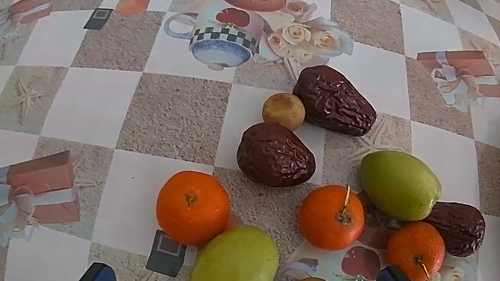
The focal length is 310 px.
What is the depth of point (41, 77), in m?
0.208
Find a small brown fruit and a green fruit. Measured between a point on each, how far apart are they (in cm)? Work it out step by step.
Small brown fruit: at (281, 108), depth ~ 17.8 cm
Green fruit: at (233, 271), depth ~ 14.0 cm
Gap across the image ~ 8.8 cm
Depth gap = 17.8 - 14.0 = 3.8 cm
Straight-line distance = sqrt(gap across the image**2 + depth gap**2) = sqrt(8.8**2 + 3.8**2) = 9.6 cm
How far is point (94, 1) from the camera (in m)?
0.230
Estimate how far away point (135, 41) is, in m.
0.218
